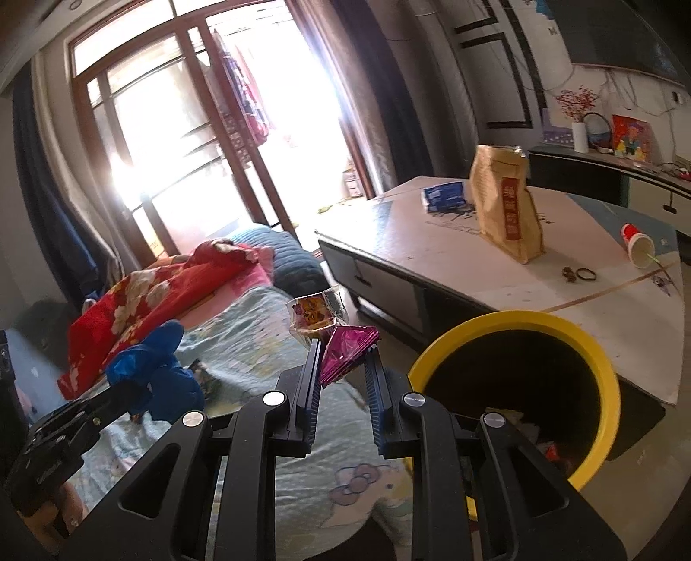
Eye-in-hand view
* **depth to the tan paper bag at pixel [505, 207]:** 19 in
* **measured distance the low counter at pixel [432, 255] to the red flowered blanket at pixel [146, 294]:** 33 in
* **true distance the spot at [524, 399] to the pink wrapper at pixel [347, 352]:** 16 in
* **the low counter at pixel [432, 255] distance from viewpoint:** 26 in
